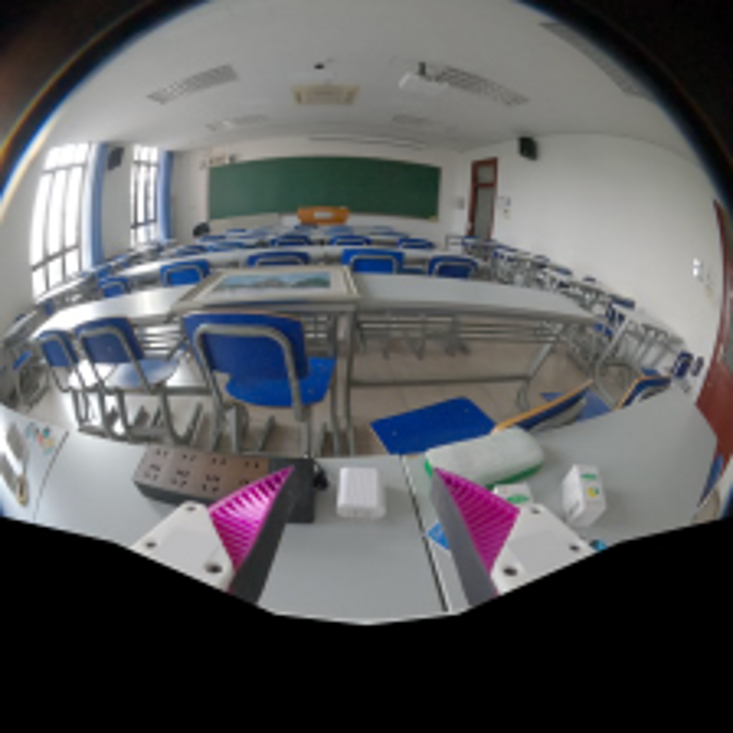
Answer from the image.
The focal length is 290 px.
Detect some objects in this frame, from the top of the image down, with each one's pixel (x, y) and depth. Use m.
- brown door: [482, 171], 4.951 m
- green chalkboard: [283, 184], 5.409 m
- wooden podium: [309, 214], 4.750 m
- blue chair: [263, 260], 1.494 m
- blue chair: [358, 260], 1.637 m
- blue chair: [191, 269], 1.516 m
- blue chair: [250, 358], 0.748 m
- blue chair: [453, 420], 0.912 m
- small white box: [361, 492], 0.274 m
- small white box: [584, 495], 0.233 m
- small white box: [518, 495], 0.246 m

